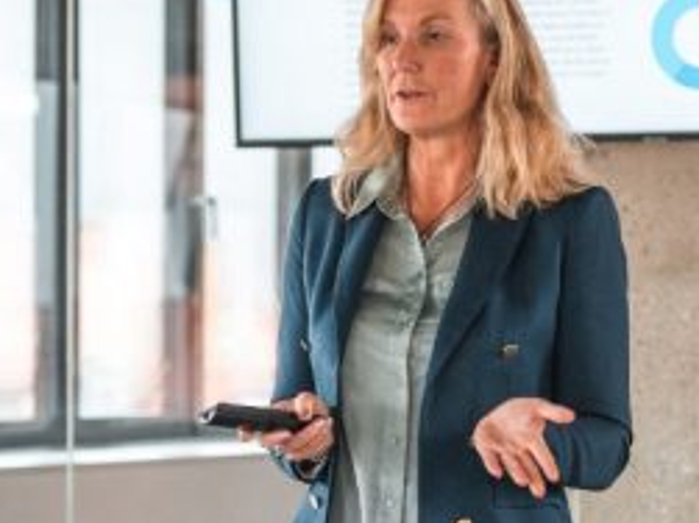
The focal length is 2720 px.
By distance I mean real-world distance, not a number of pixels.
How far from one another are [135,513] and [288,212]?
72 cm

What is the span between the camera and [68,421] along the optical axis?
5.84m

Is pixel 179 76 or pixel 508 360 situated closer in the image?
pixel 508 360

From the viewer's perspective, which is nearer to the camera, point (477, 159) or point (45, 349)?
point (477, 159)

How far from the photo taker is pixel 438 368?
9.86ft

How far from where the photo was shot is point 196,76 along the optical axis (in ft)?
19.2

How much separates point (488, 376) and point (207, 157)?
289cm

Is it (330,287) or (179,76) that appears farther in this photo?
(179,76)

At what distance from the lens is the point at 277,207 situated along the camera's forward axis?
5882 mm

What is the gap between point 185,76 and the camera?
5.85 meters

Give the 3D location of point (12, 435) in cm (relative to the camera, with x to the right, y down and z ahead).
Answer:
(-73, 38, 589)

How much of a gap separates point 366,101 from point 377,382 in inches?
13.7

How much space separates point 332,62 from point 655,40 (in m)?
0.60

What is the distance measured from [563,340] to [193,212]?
2.85m

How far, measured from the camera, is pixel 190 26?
19.1ft

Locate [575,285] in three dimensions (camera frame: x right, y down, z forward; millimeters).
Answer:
(252, 26, 3041)

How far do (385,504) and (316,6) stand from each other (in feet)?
6.66

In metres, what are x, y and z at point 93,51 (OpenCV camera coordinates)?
(-0.55, -0.45, 5.85)

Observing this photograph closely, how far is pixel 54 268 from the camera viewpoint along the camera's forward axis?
589cm

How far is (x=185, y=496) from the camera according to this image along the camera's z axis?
5.82 meters

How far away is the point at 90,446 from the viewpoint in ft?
19.2
